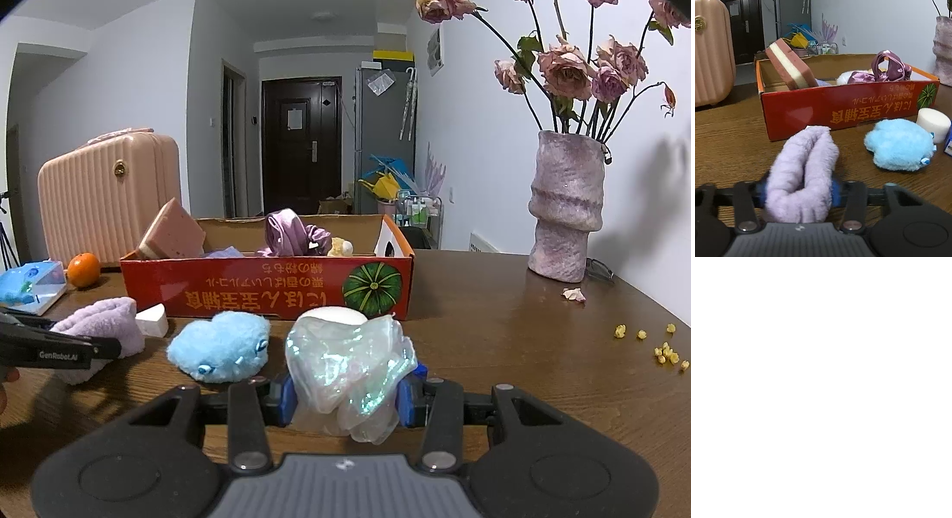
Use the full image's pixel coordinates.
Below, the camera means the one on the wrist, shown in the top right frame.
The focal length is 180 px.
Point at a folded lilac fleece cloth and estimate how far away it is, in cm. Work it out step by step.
Position in the image: (802, 173)
Edge pixels: (770, 169), (832, 178)
Size in pixels = √((832 - 770)² + (178 - 169)²) = 63 px
Actual size ≈ 4.4 cm
Depth = focal length · actual size / size in pixels = 180 · 4.4 / 63 = 12.6 cm
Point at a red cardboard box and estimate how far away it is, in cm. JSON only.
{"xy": [850, 106], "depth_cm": 23.9}
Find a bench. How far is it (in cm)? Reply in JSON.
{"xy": [725, 151], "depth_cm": 22.9}
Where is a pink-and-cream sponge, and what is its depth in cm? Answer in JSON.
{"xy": [790, 65], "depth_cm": 21.0}
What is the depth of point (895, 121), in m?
0.208
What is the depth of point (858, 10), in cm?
126.1
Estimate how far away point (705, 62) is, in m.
0.294
